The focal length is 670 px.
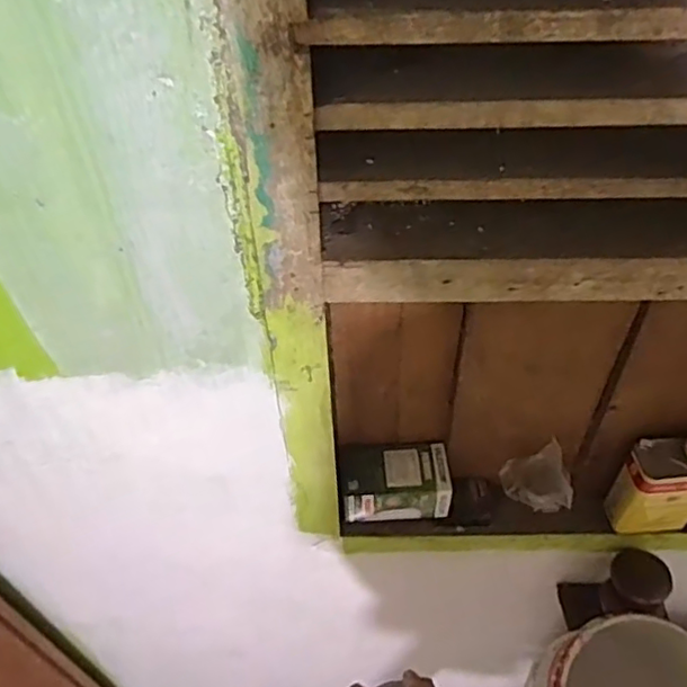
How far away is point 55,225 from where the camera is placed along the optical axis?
1.914 feet

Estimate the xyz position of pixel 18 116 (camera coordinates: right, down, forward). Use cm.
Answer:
(-24.7, -17.3, 51.2)

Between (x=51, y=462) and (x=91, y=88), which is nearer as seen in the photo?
(x=91, y=88)

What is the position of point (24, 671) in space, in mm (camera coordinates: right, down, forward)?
(-554, 570, 1168)

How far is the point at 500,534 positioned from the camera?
3.452ft

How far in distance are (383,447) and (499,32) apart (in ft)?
2.137

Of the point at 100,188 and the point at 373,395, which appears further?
the point at 373,395

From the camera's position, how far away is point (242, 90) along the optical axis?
1.605 ft

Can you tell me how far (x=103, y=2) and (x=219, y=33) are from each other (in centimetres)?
7.7

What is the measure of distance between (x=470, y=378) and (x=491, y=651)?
38.96 inches

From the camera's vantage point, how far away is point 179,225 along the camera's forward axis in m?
0.585

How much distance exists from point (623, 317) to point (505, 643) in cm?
107.3

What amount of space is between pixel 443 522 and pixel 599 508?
0.237 m

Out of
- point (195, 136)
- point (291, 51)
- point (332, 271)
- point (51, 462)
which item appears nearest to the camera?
point (291, 51)

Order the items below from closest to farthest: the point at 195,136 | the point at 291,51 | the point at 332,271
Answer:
1. the point at 291,51
2. the point at 195,136
3. the point at 332,271

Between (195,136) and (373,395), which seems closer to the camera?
(195,136)

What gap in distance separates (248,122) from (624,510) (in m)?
0.855

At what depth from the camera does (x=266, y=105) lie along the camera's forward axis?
49.8 cm

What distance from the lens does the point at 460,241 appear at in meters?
0.627

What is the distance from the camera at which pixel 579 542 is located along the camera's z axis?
40.82 inches

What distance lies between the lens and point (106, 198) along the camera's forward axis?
1.851 feet

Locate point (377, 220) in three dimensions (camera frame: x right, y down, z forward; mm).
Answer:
(33, -120, 652)

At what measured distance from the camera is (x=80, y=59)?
471 mm
